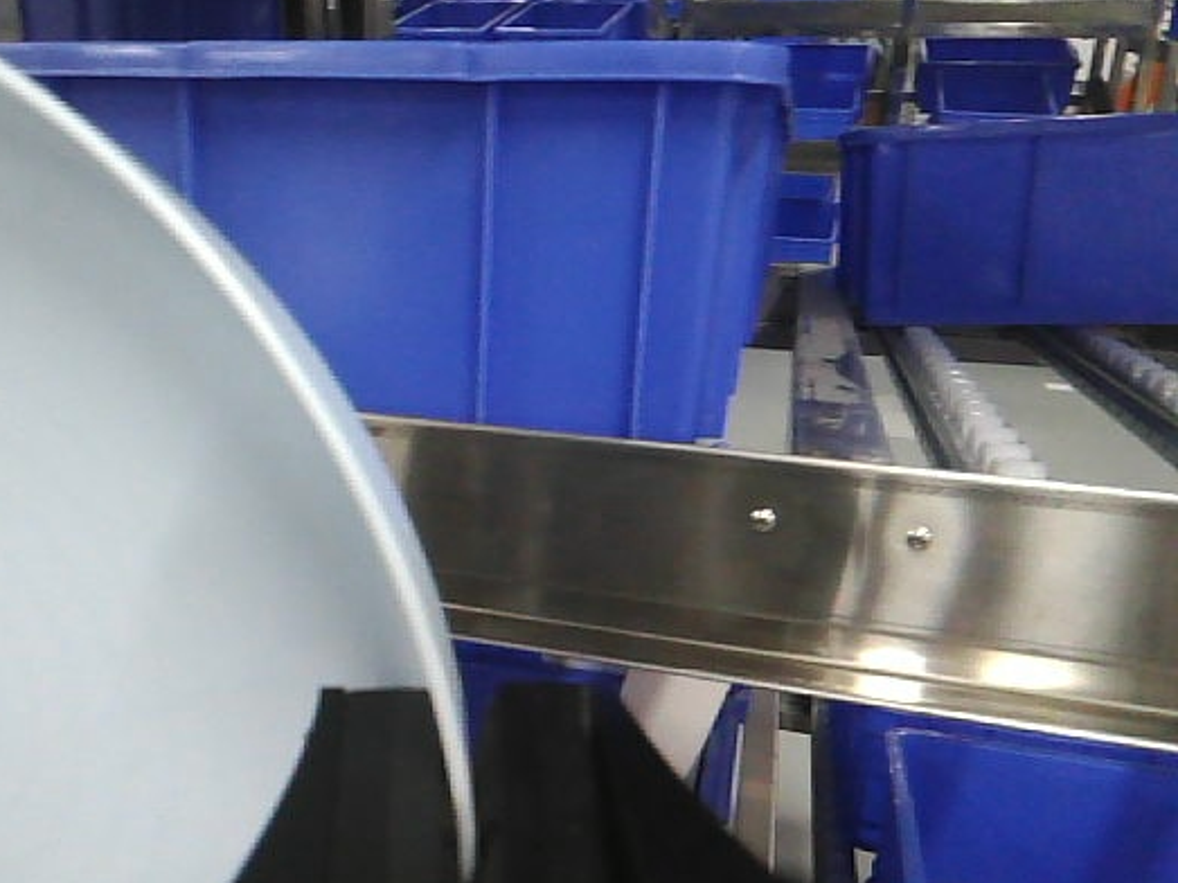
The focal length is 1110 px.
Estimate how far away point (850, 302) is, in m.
1.051
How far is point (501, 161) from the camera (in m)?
0.428
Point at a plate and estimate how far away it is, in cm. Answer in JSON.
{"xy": [10, 541], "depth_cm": 14.8}
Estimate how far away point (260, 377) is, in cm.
12.4
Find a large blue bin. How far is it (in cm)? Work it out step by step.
Location: (415, 226)
Edge pixels: (390, 41), (390, 413)
Apparent size = 413 - 41 = 372 px
Real size ≈ 14.7 cm
Depth = focal length · real size / apparent size = 1110 · 14.7 / 372 = 43.9 cm
